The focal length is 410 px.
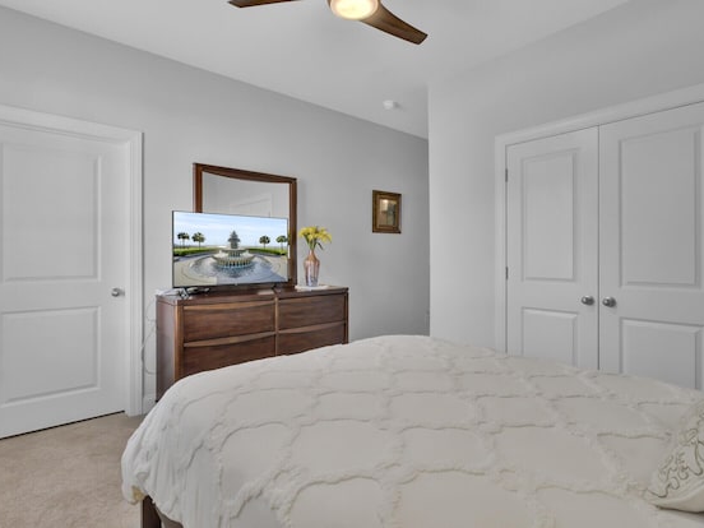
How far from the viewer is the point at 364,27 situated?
9.02 feet

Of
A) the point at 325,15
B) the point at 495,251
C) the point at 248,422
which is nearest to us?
the point at 248,422

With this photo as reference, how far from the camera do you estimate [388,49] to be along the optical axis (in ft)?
9.89

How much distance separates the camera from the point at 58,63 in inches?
108

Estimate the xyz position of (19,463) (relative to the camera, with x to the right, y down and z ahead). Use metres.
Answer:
(-1.82, 1.10, 2.27)

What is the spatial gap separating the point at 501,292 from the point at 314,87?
7.84 feet

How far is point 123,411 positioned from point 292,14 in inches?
118

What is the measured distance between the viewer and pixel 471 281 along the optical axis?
10.7 ft

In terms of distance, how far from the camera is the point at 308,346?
3.38 metres

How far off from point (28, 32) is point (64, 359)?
2.12m

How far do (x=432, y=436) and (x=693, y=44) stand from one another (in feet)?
8.53

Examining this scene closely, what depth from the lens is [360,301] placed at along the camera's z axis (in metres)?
4.50

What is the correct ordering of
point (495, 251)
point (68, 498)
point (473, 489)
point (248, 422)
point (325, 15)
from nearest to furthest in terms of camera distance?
point (473, 489) → point (248, 422) → point (68, 498) → point (325, 15) → point (495, 251)

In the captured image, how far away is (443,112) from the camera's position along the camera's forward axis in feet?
11.3

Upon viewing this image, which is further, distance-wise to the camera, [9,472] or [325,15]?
[325,15]

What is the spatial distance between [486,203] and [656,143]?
1.10m

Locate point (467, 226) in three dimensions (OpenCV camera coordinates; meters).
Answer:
(0.92, -0.30, 3.28)

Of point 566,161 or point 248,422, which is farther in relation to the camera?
point 566,161

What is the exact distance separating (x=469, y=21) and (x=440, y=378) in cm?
234

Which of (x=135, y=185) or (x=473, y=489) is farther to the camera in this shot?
(x=135, y=185)

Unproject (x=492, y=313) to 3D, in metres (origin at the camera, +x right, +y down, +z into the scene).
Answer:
(1.07, 0.37, 3.13)

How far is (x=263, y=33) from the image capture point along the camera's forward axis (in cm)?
283

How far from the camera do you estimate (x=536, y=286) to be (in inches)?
114
